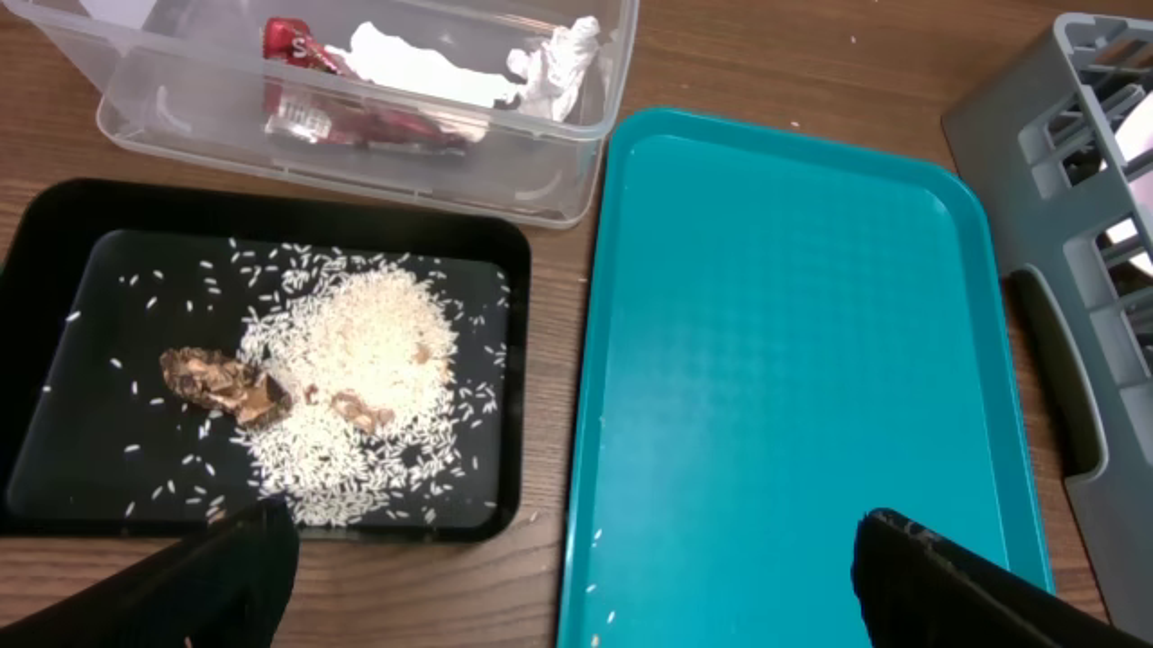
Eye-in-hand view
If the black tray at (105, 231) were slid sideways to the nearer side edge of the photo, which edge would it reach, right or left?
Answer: Left
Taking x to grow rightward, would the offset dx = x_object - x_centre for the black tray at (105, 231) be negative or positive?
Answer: Negative
